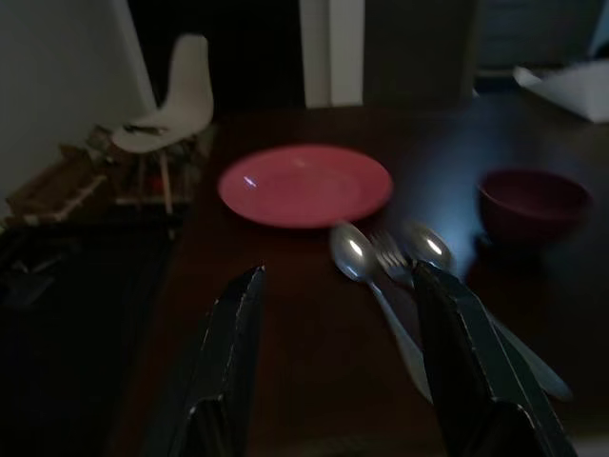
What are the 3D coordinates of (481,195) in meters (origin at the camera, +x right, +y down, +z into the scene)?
(0.154, -0.029, 0.342)

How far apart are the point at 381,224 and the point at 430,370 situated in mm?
323

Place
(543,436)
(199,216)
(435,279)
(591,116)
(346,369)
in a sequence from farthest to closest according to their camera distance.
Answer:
(591,116) > (199,216) > (346,369) > (435,279) > (543,436)

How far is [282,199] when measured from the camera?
0.460m

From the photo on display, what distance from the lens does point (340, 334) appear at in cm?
28.4

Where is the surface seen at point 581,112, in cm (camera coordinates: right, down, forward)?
(48.6, -20.4, 67.9)

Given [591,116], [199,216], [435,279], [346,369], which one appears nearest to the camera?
[435,279]

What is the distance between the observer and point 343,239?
34.8 centimetres

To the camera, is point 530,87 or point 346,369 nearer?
point 346,369

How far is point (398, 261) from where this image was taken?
13.68 inches

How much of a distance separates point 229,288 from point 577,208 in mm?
345

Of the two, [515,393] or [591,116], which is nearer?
[515,393]

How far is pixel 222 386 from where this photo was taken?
6.6cm

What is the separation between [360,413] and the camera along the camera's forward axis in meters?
0.234

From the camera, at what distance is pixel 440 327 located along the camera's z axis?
8.7 centimetres

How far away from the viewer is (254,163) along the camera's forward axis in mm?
529

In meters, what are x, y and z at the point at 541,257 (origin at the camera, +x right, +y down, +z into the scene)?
(0.208, 0.026, 0.340)

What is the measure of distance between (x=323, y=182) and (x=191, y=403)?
1.430 feet

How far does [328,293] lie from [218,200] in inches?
8.48

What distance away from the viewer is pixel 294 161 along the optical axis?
538 millimetres

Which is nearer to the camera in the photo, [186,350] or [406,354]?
[186,350]

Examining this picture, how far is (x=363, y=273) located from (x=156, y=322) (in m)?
0.173

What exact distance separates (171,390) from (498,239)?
1.105 ft
